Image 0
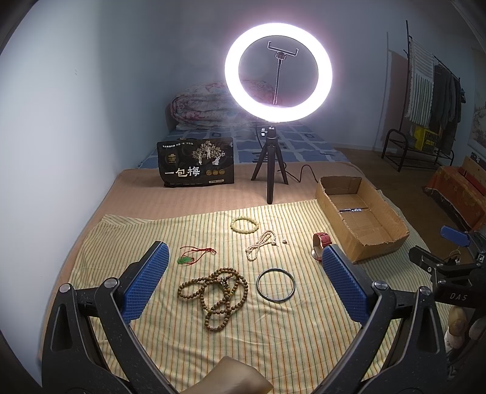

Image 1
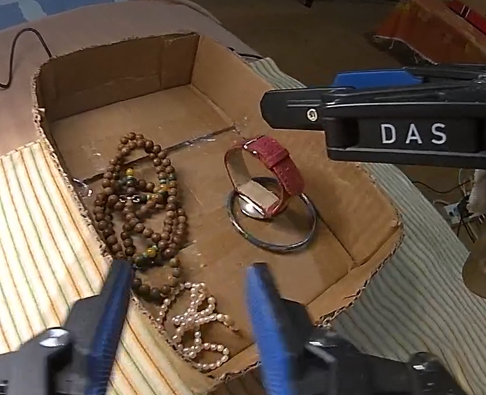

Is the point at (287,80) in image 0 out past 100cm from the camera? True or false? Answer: True
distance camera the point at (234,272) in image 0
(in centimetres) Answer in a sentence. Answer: The camera sees the point at (234,272) in image 0 at a depth of 31.1cm.
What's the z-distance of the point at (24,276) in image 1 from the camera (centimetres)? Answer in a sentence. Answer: The point at (24,276) in image 1 sits 19.0cm from the camera.
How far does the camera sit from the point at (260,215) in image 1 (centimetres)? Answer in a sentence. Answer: The range from the camera to the point at (260,215) in image 1 is 25.7cm.
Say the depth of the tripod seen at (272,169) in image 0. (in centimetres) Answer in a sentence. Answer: From the look of it, the tripod seen at (272,169) in image 0 is 49.5cm from the camera.
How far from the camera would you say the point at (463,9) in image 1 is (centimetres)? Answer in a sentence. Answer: The point at (463,9) in image 1 appears at a camera distance of 127.4cm.
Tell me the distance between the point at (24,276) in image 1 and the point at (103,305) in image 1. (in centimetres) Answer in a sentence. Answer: The direct distance between the point at (24,276) in image 1 and the point at (103,305) in image 1 works out to 14.3cm.
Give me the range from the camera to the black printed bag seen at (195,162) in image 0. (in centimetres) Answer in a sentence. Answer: The black printed bag seen at (195,162) in image 0 has a depth from the camera of 53.9cm.
